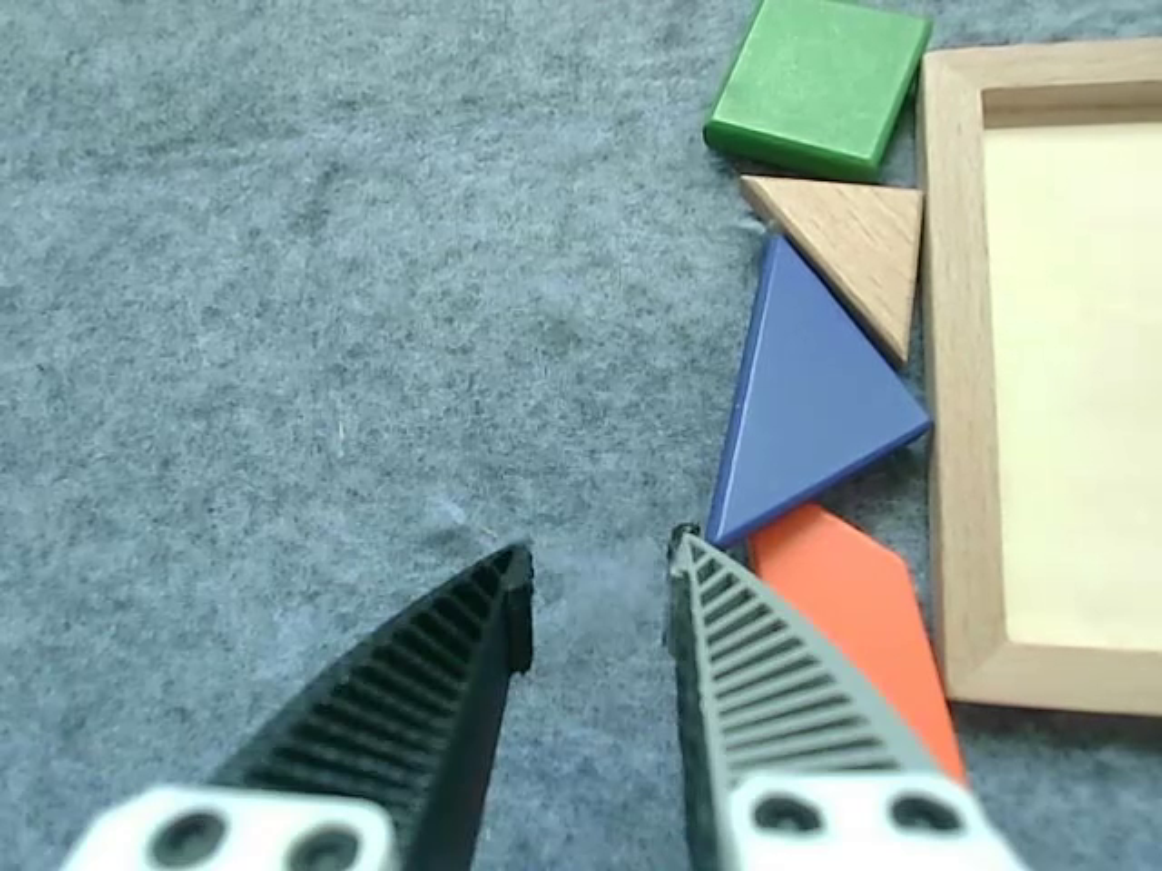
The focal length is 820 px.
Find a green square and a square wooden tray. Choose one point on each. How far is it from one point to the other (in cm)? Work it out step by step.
Green square: pixel (817, 82), depth ≈ 16.1 cm
Square wooden tray: pixel (1043, 135), depth ≈ 15.7 cm
Gap across the image ≈ 4.3 cm
Depth gap = 16.1 - 15.7 = 0.4 cm
Total distance = sqrt(gap across the image^2 + depth gap^2) = sqrt(4.3^2 + 0.4^2) = 4.3 cm
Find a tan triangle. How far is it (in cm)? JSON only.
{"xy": [857, 231], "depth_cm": 15.3}
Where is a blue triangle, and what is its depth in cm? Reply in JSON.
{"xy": [825, 407], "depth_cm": 14.2}
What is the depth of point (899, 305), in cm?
14.8
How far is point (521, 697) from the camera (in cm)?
15.3
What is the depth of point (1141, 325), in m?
0.145
